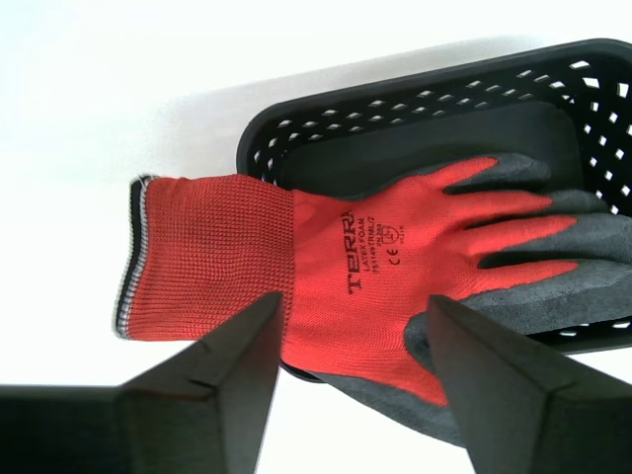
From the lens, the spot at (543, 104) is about 215 mm away.
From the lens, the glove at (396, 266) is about 174 mm away.
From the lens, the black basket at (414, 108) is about 202 mm away.
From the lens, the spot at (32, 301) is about 264 mm away.
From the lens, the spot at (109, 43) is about 248 mm away.
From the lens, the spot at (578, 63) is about 176 mm away.
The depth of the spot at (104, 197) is 254 mm.
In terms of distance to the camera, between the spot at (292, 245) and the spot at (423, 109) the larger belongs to the spot at (423, 109).
